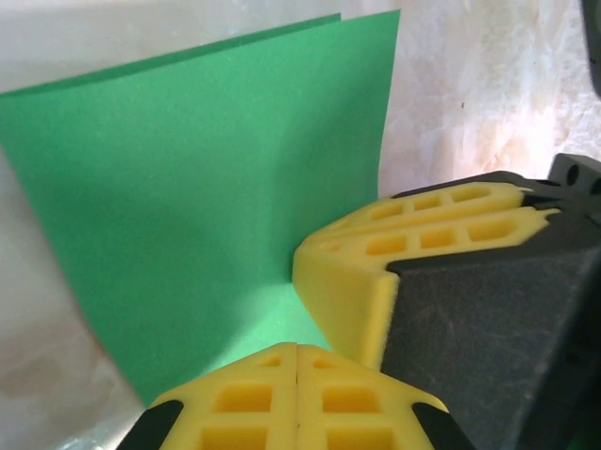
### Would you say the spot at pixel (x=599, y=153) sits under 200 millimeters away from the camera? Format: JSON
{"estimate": false}

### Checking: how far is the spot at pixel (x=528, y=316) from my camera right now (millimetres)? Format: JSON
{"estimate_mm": 76}

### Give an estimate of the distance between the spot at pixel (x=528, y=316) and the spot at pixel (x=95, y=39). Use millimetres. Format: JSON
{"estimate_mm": 102}

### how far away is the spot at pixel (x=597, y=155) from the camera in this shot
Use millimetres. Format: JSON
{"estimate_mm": 370}

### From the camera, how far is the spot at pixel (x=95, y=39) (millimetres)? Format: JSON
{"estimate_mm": 69}

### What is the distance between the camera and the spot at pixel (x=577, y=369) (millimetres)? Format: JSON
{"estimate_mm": 75}

